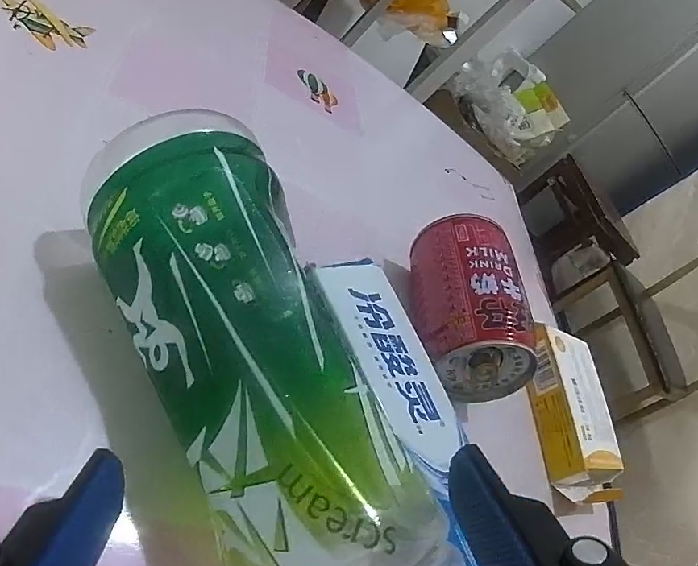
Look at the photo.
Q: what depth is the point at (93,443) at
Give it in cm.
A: 13.6 cm
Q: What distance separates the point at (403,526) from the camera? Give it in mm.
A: 111 mm
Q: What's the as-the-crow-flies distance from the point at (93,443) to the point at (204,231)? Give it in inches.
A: 3.0 in
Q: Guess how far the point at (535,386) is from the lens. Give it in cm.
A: 33.6 cm
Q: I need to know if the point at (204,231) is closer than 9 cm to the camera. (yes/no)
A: No
